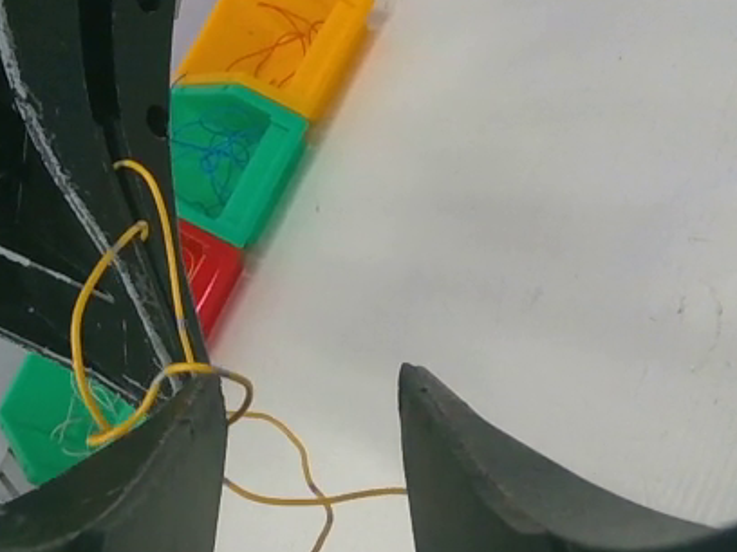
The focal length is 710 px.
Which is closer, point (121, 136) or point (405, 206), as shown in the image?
point (121, 136)

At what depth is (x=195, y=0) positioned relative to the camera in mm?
875

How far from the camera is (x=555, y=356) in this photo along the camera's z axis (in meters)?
0.366

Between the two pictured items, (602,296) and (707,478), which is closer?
(707,478)

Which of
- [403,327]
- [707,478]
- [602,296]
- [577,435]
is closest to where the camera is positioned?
[707,478]

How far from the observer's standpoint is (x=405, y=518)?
1.249 ft

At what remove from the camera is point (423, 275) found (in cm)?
45.4

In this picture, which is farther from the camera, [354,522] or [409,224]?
[409,224]

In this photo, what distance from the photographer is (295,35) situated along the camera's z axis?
688mm

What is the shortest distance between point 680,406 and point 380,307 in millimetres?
204

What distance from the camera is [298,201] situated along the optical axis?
59.1 cm

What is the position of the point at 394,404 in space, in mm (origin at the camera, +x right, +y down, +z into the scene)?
(15, 77, 422)

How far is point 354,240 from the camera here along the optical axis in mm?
517

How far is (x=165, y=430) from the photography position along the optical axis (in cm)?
10.5

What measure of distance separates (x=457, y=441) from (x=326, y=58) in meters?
0.530

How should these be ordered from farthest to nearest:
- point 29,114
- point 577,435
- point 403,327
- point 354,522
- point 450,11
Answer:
point 450,11 > point 403,327 > point 354,522 > point 577,435 > point 29,114

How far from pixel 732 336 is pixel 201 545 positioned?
0.271 metres

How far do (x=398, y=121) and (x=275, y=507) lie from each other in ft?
0.973

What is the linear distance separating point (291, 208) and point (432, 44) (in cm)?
17.2

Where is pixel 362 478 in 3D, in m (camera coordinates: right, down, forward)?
(-0.004, 0.120, 0.412)

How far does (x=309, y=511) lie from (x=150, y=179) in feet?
0.994

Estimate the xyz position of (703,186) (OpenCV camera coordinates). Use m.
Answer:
(0.161, -0.043, 0.353)

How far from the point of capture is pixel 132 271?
0.167 m
